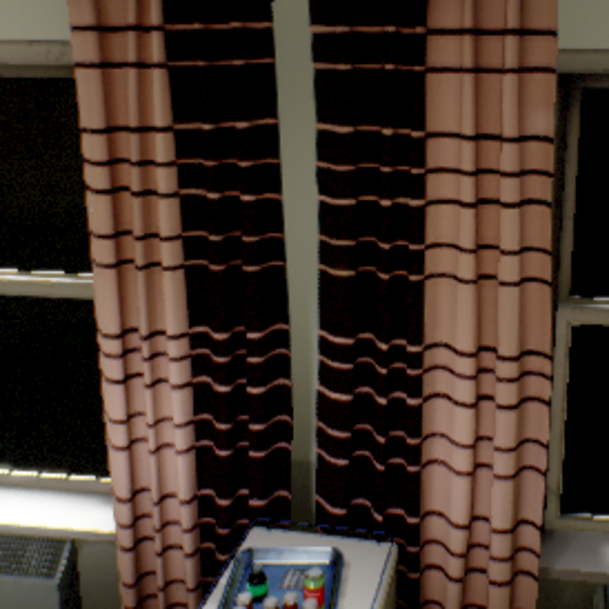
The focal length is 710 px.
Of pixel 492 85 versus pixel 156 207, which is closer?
pixel 492 85

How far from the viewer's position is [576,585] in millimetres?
2540

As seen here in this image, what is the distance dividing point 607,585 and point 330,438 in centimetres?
111

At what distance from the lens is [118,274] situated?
7.93 feet

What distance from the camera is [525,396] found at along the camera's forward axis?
2.22 meters

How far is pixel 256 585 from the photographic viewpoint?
2.20 metres

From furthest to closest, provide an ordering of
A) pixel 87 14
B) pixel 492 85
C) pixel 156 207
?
pixel 156 207 → pixel 87 14 → pixel 492 85

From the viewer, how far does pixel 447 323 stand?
2204mm

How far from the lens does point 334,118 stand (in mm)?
2079

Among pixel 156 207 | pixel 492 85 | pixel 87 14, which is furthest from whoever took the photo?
pixel 156 207

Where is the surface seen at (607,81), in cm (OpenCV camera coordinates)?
(98, -72, 210)

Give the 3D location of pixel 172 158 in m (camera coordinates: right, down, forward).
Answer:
(-0.39, -0.46, 2.23)

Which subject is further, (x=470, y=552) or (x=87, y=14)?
(x=470, y=552)

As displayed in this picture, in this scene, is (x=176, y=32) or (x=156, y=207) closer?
(x=176, y=32)

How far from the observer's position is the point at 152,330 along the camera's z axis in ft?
8.01

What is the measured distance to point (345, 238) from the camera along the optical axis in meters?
2.16

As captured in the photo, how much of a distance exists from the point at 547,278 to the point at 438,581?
1.12m

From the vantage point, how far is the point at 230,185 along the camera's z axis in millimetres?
2259

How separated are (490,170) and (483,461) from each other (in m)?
0.95

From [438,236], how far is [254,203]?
571 mm

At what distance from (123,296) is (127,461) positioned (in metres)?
0.56

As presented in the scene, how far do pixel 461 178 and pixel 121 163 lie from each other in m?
1.08

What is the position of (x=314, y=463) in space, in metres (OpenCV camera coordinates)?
(0.06, 0.54, 2.65)
